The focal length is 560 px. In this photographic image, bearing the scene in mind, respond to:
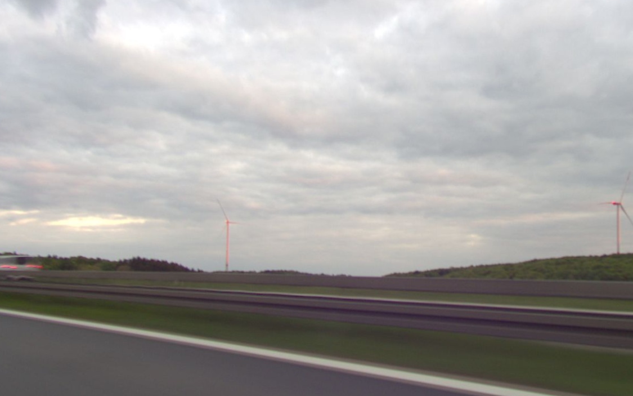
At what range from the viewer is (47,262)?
39717mm

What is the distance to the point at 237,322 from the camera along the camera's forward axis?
38.1ft

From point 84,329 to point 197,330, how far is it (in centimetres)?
297

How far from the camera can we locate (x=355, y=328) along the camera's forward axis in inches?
383

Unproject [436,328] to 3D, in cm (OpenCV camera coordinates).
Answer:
(165, 172, 746)

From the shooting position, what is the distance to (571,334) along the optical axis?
241 inches

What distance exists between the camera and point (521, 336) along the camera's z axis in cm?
652

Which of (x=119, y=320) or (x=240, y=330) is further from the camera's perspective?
(x=119, y=320)

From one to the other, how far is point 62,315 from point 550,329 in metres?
13.2

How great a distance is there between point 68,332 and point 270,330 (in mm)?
4588

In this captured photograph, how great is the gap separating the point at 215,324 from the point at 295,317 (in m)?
2.89

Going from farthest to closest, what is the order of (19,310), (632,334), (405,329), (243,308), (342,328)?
(19,310), (243,308), (342,328), (405,329), (632,334)

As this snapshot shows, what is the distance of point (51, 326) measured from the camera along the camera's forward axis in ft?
43.7

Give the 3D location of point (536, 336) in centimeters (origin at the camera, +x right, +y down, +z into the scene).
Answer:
(261, 157, 632)

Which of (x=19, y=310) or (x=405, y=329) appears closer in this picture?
(x=405, y=329)

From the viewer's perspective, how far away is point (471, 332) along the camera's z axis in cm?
698

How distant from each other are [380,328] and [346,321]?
61cm

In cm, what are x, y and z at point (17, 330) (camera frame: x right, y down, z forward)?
(-639, 279, 1265)

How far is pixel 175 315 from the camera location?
44.2ft

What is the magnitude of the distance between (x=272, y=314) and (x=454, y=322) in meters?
3.77

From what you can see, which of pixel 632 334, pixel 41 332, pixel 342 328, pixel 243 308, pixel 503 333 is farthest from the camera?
pixel 41 332

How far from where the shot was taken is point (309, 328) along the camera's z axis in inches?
411
